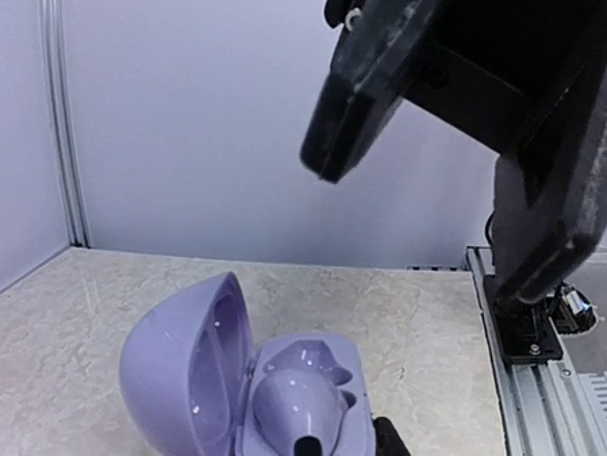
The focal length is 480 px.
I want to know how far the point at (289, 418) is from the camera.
About 0.068m.

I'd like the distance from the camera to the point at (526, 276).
About 0.060m.

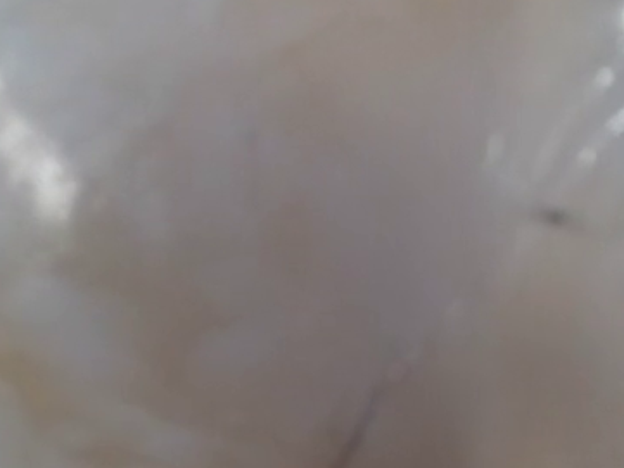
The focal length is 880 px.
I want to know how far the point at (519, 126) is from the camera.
About 0.064m.

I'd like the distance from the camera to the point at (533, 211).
About 0.066m.

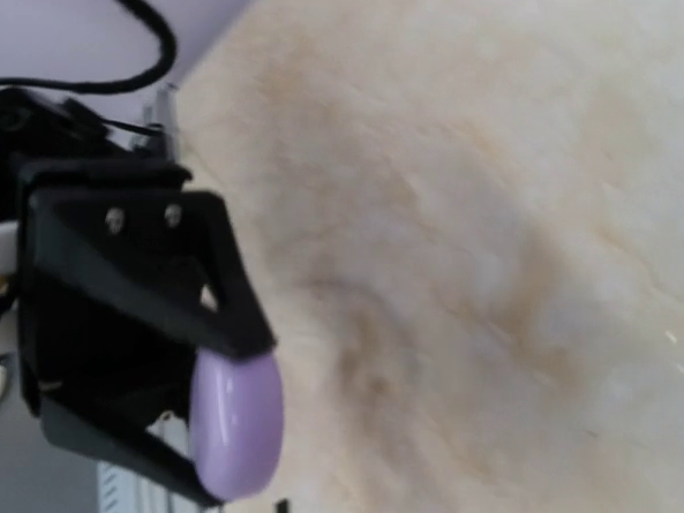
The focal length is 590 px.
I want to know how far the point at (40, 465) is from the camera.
About 0.500m.

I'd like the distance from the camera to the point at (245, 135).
About 0.507m.

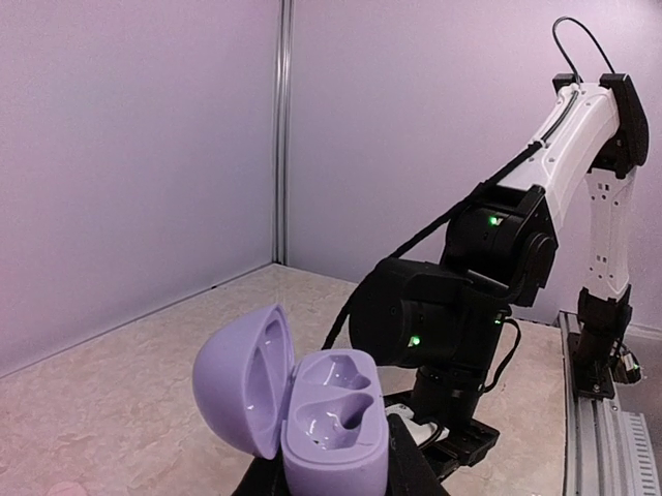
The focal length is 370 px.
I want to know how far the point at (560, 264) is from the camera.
About 0.671m.

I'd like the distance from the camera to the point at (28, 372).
About 0.401m.

